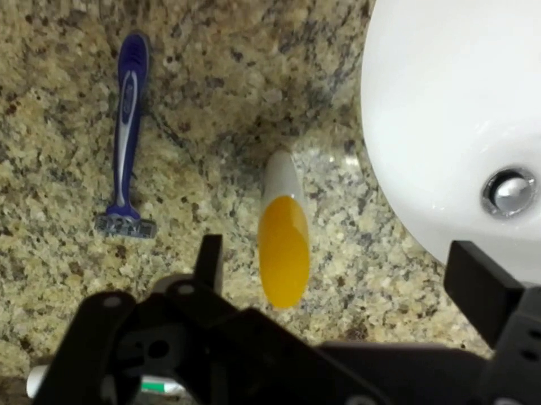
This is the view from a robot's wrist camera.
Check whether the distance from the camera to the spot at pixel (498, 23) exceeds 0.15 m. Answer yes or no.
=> Yes.
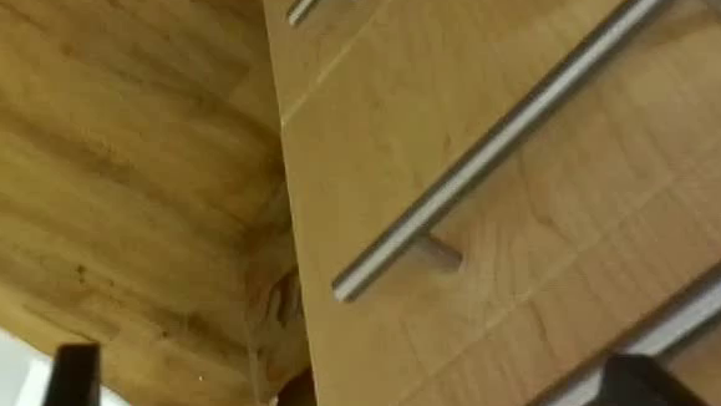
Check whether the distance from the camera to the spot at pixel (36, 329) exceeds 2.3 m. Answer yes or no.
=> No.
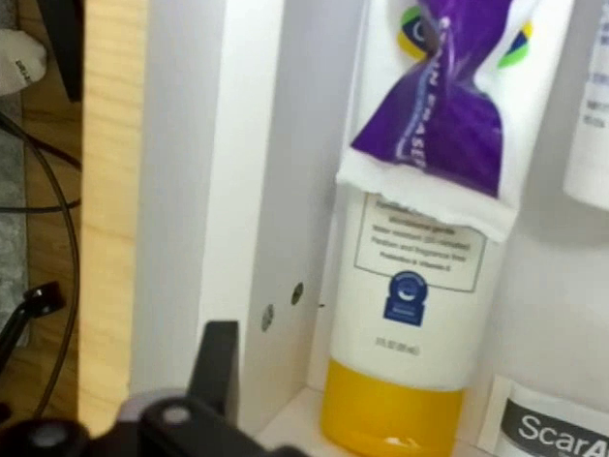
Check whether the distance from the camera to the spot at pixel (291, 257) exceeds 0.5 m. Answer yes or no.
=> No.
